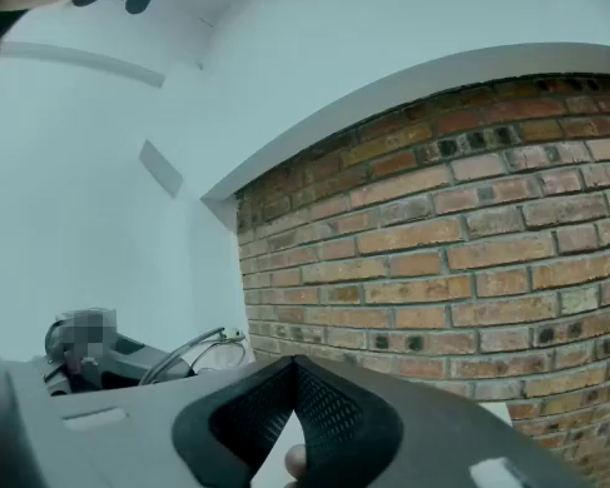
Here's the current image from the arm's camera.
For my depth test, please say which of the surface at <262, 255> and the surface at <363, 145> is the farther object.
the surface at <262, 255>
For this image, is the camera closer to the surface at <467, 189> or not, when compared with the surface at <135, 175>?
yes
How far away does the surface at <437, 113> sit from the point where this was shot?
364 mm
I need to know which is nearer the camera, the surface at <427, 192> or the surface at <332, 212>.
the surface at <427, 192>
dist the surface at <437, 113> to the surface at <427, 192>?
209 mm
